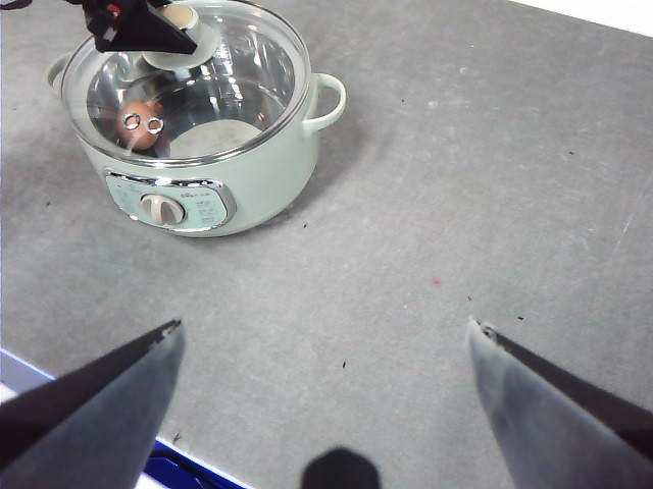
dist the spot at [316, 308] to the egg @ [139, 113] (inches)	11.1
lens-to-egg @ [139, 113] distance (inches)	19.5
the spot at [198, 260] depth beyond the spot at [199, 24] (inches)	2.7
